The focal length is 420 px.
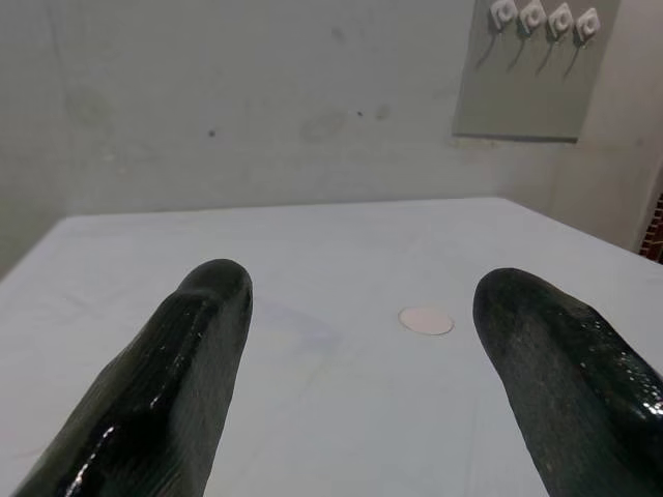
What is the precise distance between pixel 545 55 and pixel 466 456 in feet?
2.643

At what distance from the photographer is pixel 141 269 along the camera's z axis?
1.522 feet

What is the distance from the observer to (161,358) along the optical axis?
0.062 metres

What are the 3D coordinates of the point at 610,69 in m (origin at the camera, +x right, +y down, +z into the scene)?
(0.559, -0.363, 0.835)

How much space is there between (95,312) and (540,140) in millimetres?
848

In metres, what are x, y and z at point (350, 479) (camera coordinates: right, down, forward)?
(0.009, 0.120, 0.216)

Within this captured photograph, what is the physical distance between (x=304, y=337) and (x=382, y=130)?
564mm

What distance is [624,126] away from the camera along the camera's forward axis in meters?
0.892

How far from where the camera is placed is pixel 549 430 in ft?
0.245

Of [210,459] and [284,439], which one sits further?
[284,439]

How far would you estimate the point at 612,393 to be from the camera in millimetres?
60

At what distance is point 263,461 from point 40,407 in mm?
147

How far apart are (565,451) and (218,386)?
0.062m

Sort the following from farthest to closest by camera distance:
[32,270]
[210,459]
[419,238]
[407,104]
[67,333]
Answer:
[407,104] > [419,238] > [32,270] > [67,333] > [210,459]

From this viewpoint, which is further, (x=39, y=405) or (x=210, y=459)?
(x=39, y=405)

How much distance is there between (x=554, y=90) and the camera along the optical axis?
82.0cm

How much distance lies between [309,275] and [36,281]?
278 millimetres

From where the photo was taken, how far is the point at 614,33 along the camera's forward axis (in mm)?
807

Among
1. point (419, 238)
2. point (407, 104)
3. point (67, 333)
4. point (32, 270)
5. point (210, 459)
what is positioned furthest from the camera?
point (407, 104)

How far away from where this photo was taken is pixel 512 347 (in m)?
0.088

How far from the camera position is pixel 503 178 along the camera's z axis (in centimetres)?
86.7

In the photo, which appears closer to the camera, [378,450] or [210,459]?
[210,459]

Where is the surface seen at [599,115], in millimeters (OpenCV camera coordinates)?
(556, -281, 866)
